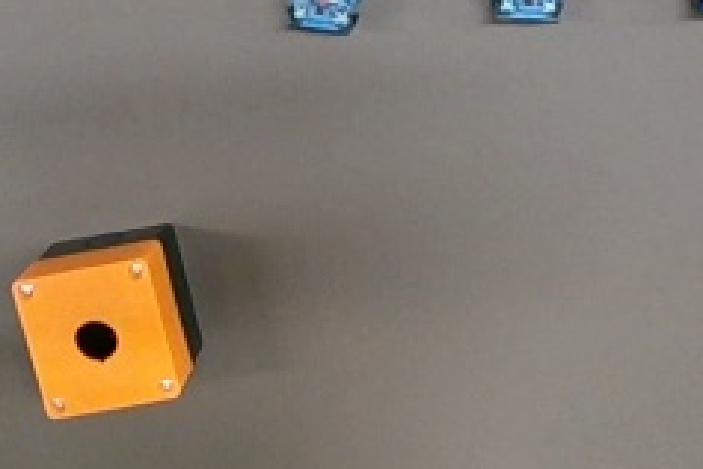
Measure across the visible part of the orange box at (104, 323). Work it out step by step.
Real span ≈ 8.6 cm
Edges: (25, 339), (191, 306)
Span in the image = √((191 - 25)² + (339 - 306)²) = 169 px
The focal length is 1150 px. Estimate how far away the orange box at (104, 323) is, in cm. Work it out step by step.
Depth = focal length × real span / span in the image = 1150 × 8.6 / 169 = 58.5 cm
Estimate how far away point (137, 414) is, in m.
0.67
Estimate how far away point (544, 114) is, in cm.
62.9
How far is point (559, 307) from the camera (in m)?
0.65
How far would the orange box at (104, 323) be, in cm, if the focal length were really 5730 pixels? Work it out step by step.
Depth = focal length × real span / span in the image = 5730 × 8.6 / 169 = 291.6 cm
